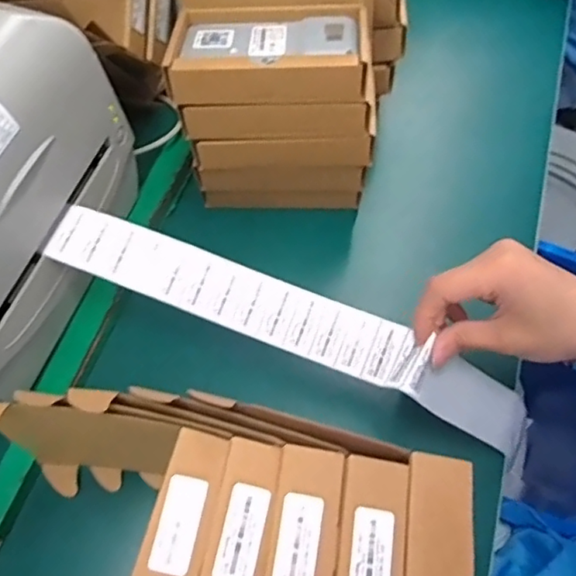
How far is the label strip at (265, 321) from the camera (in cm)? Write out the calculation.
Endpoints: (62, 219), (523, 421)
Physical span ≈ 32.3 cm
Span in pixels = √((523 − 62)² + (421 − 219)²) = 503 px
Focal length ≈ 590 px
Depth = focal length × physical span ÷ span in pixels = 590 × 32.3 ÷ 503 = 37.9 cm
